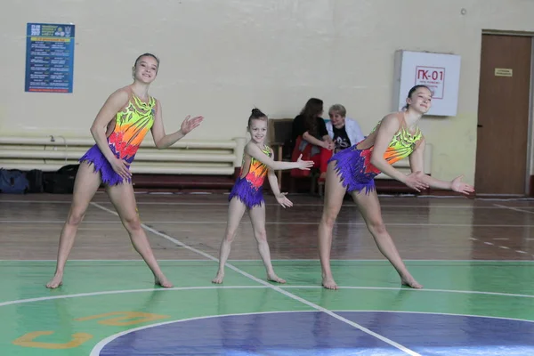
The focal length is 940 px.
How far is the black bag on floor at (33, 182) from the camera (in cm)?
1480.5
